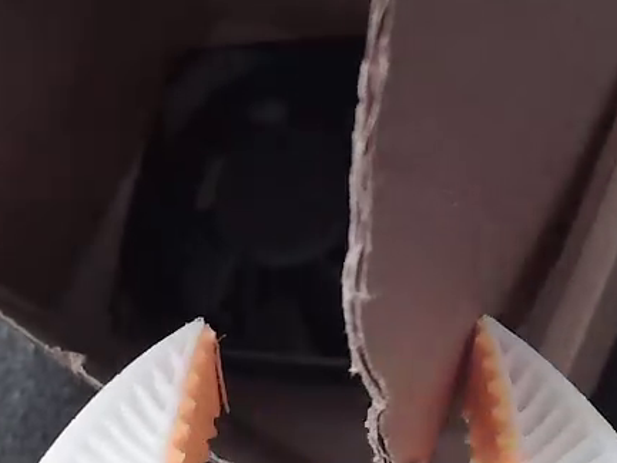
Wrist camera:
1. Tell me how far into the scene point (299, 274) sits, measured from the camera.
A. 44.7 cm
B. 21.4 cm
B. 21.4 cm
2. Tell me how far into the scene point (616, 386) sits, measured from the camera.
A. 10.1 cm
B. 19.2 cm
B. 19.2 cm
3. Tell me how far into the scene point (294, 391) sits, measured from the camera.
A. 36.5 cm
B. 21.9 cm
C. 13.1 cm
B. 21.9 cm
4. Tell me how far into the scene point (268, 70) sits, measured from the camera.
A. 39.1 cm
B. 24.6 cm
B. 24.6 cm
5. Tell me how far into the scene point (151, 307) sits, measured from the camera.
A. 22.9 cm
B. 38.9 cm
A. 22.9 cm
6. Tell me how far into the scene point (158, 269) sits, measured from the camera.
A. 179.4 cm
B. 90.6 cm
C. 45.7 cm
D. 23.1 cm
D. 23.1 cm
